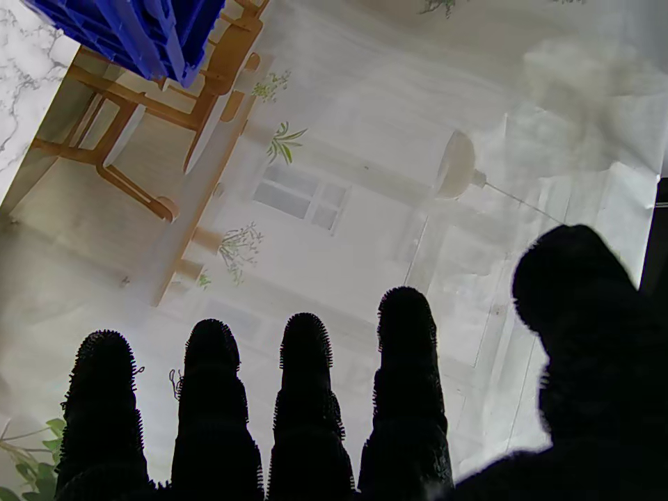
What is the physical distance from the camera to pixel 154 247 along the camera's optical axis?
60.2 centimetres

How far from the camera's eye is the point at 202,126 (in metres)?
0.66

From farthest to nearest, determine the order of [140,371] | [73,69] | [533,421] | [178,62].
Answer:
[533,421]
[73,69]
[140,371]
[178,62]

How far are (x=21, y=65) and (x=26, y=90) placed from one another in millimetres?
28

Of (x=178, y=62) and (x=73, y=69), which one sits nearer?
(x=178, y=62)

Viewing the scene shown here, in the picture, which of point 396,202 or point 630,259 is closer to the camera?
point 396,202

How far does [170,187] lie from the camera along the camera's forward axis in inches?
24.73

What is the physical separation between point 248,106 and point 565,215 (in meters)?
0.63

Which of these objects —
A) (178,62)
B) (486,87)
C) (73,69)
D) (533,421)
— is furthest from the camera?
(486,87)

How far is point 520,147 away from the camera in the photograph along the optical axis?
2.513 ft

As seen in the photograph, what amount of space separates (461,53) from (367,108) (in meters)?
0.25

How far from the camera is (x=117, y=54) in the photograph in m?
0.24

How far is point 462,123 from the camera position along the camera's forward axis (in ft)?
2.44

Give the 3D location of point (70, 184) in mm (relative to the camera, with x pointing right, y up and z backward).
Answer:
(-430, 109, -582)

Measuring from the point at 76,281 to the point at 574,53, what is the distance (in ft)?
3.50

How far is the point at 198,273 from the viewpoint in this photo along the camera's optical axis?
60.7cm

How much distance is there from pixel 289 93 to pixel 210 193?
0.774 feet

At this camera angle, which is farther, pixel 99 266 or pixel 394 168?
pixel 394 168

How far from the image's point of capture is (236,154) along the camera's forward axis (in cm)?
65.8

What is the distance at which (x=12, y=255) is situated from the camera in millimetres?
495

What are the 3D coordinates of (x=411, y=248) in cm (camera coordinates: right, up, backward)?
(13.1, 0.4, -67.1)

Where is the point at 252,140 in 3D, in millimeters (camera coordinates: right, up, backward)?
(-146, 194, -666)

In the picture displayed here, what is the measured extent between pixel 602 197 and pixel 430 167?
377mm
